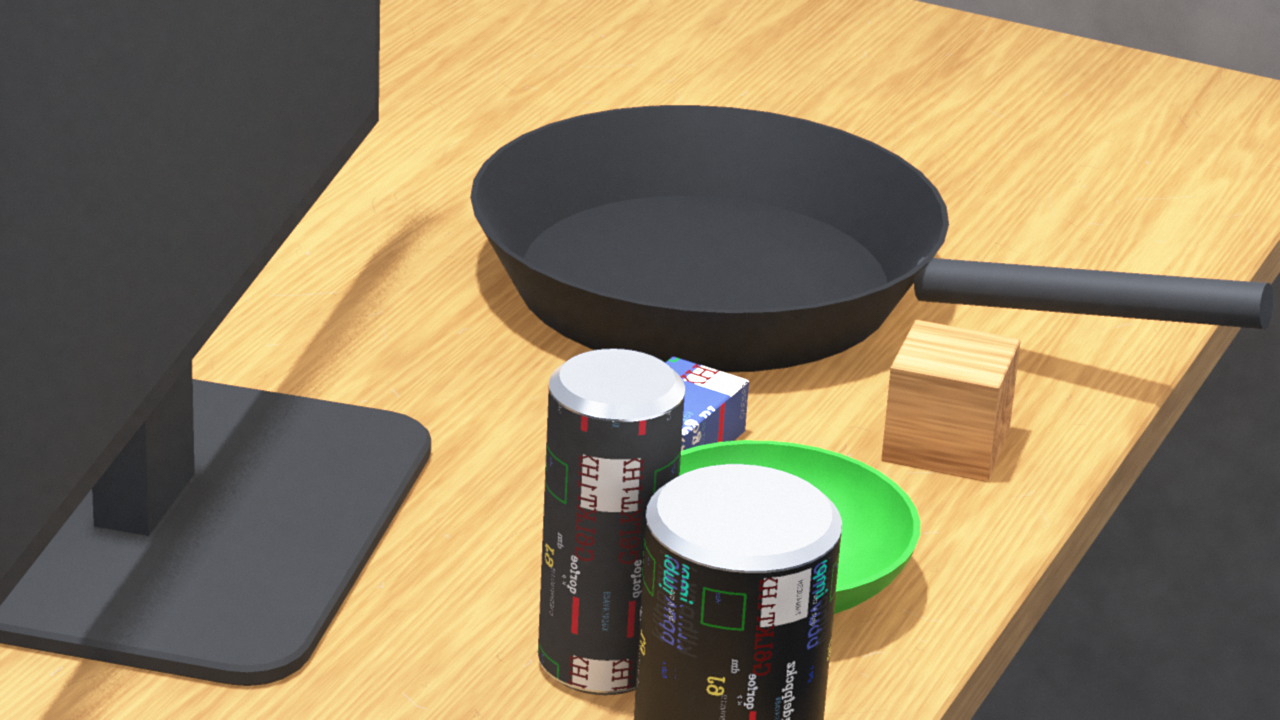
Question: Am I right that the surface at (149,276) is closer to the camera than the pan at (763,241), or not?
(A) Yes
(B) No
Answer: A

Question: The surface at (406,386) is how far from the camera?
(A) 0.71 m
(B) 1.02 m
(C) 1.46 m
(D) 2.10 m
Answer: C

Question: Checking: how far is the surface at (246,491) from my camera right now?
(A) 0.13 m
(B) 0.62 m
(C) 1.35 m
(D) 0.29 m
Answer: C

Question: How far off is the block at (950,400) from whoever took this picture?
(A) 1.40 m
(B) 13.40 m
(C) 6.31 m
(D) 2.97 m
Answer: A

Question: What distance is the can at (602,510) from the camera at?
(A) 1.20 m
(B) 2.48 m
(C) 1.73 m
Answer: A

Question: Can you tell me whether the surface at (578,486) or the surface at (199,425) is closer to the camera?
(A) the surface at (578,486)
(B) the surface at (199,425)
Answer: A

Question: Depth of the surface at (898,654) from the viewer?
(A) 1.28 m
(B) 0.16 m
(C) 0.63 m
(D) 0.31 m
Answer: A

